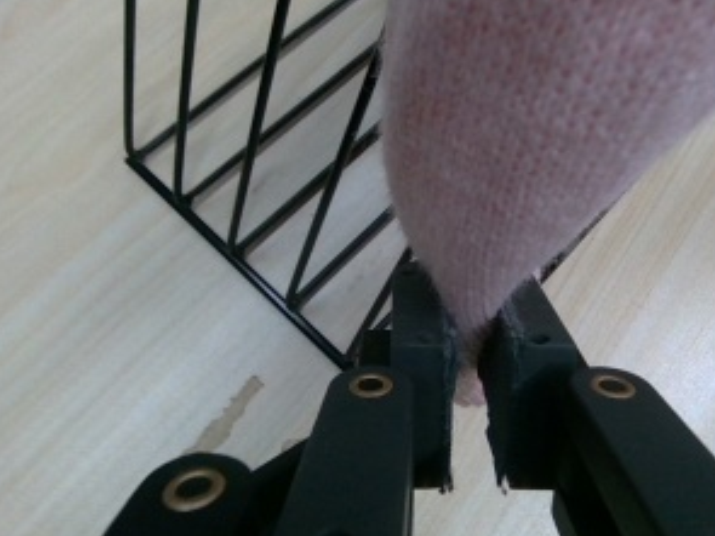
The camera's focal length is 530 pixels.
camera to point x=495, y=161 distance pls 6.9 centimetres
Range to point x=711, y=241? 21.7 centimetres
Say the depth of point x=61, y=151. 24.0 centimetres
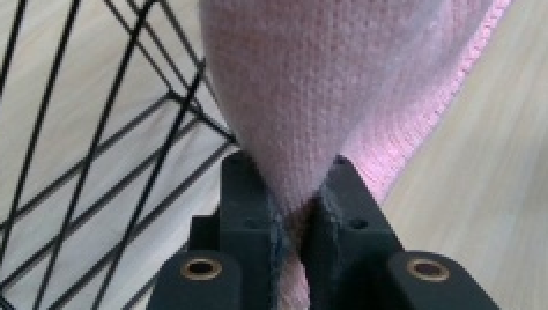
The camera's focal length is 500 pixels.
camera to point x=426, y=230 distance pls 37.6 centimetres
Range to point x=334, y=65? 7.7 centimetres
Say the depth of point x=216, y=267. 7.3 centimetres
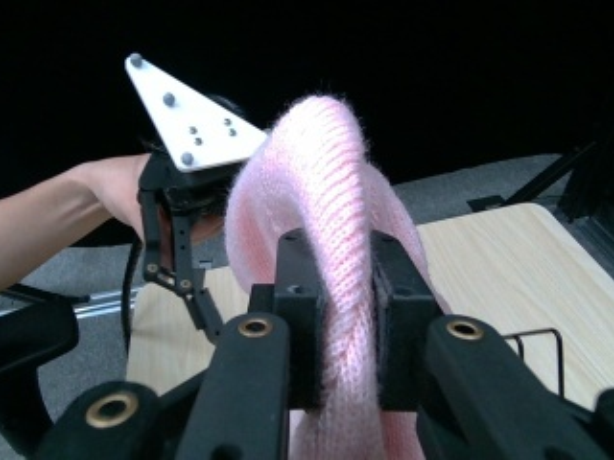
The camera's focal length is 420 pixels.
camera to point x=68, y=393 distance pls 118.2 centimetres
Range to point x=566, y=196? 142.2 centimetres
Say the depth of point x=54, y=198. 36.1 centimetres
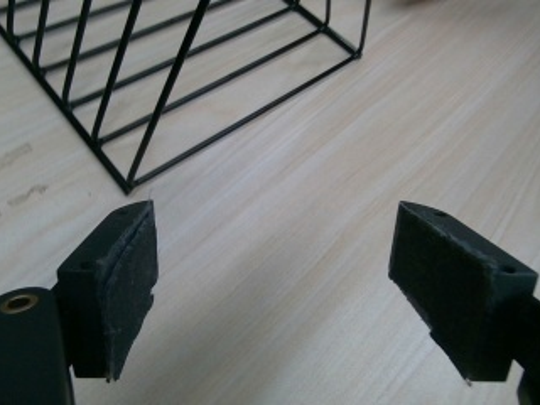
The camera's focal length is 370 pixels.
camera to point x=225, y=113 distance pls 22.2 centimetres
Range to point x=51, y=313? 6.0 centimetres
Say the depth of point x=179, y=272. 17.1 centimetres
